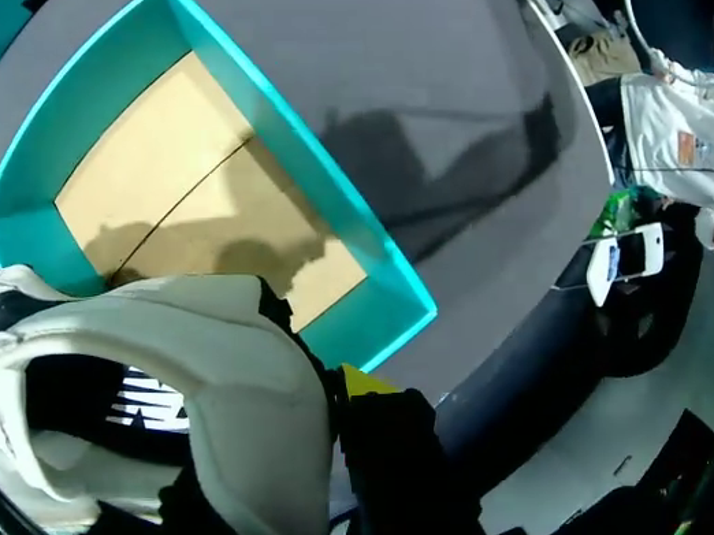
(1) What is the true 3D distance from the surface at (x=147, y=272) to the surface at (x=426, y=103) (cm)? Answer in JSON.
Solution: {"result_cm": 40.6}
(2) depth from camera for the surface at (x=482, y=311)
[cm] Answer in JSON.
Solution: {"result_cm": 43.4}
(3) How far does the surface at (x=301, y=137) sit from the surface at (x=249, y=140) (cm)? Answer in JSON.
Solution: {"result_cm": 14.3}
(4) From the viewpoint of this shot, is the surface at (x=301, y=137) under 11 cm away? Answer in JSON.
Solution: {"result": false}
